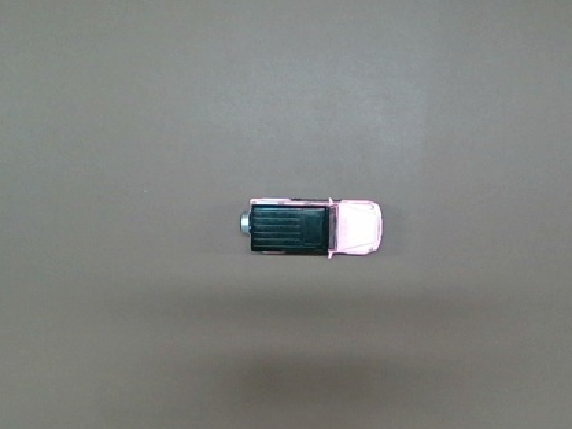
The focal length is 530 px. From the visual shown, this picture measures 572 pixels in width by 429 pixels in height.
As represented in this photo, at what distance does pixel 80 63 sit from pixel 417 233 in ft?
1.205

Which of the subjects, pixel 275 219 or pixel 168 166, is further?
pixel 168 166

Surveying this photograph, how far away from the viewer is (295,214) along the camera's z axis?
1.572ft

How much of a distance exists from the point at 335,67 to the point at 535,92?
7.66 inches

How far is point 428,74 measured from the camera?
51.2 centimetres

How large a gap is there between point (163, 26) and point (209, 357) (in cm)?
32.7

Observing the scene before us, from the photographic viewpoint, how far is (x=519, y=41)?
504 millimetres

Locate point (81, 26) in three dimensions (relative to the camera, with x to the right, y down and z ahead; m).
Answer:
(-0.195, -0.179, 0.536)

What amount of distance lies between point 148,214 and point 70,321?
5.42 inches

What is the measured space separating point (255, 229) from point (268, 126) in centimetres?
10.8

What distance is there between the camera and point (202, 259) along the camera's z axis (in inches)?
21.19

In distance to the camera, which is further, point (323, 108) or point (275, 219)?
point (323, 108)

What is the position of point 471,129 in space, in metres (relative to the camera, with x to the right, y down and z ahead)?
(0.180, -0.082, 0.511)

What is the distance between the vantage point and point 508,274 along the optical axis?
0.514m

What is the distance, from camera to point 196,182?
536 millimetres

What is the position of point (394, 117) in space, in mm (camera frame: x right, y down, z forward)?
(105, -94, 517)

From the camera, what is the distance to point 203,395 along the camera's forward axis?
0.543 m

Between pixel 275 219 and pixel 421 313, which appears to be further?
pixel 421 313

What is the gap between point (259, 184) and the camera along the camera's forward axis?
0.531 meters

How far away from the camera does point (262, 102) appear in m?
0.526

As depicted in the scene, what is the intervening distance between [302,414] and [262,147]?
275 millimetres
